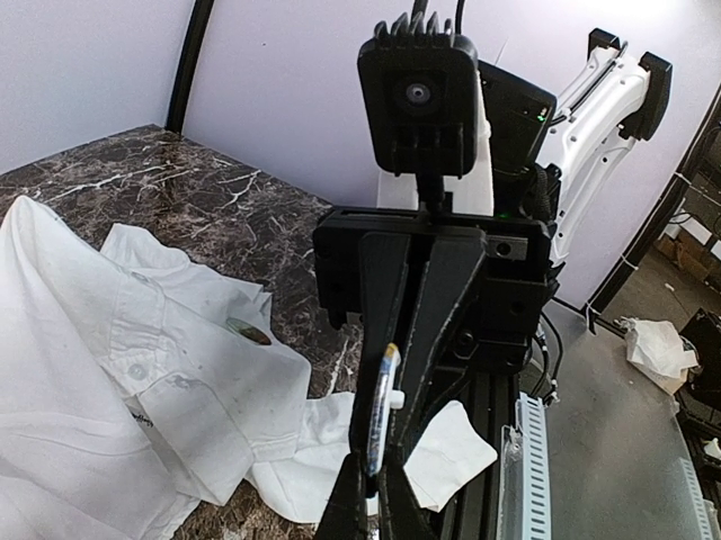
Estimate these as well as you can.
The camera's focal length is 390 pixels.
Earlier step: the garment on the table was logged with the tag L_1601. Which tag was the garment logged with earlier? The garment was logged with the tag L_1601.
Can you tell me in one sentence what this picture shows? Black robot grippers hold a small, thin, shiny object beside a white buttoned garment on a dark marbled tabletop, with a white and black robot arm behind.
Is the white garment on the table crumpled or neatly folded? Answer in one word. Crumpled
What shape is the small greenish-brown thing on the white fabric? A narrow, elongated oval
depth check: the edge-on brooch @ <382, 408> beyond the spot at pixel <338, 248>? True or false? False
